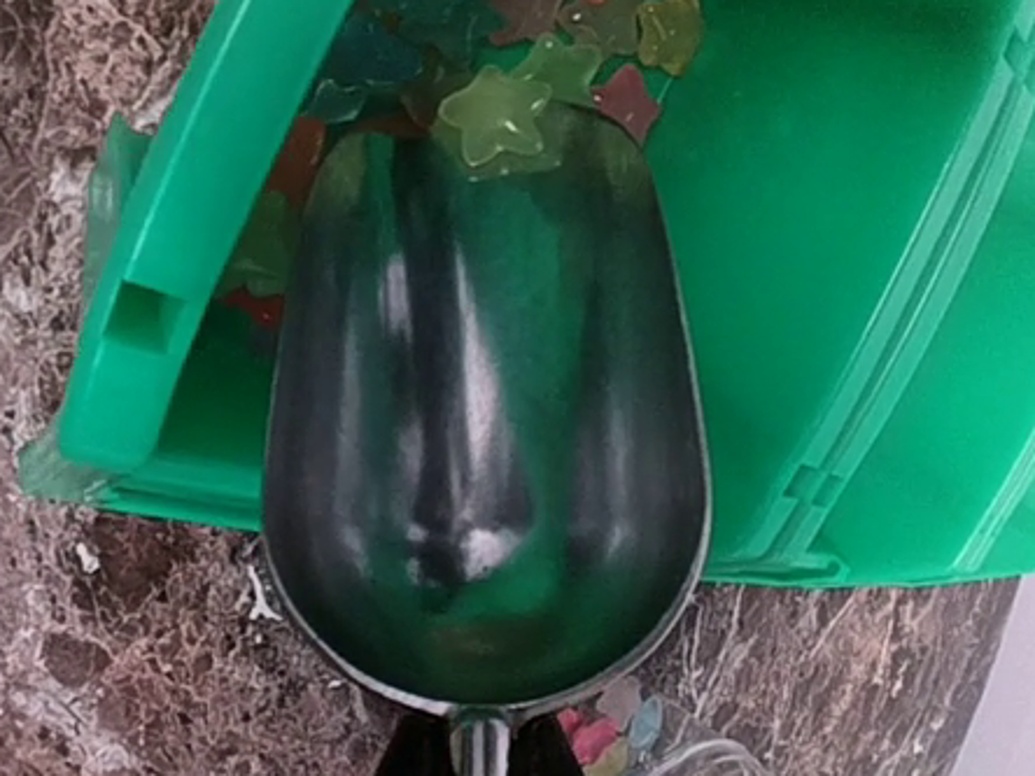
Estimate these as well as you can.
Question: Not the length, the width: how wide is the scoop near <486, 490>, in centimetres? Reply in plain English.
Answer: To fit around the scoop near <486, 490>, the fingers should spread 5.4 cm.

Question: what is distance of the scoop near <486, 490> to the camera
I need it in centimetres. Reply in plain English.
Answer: The scoop near <486, 490> is at a depth of 8.7 cm.

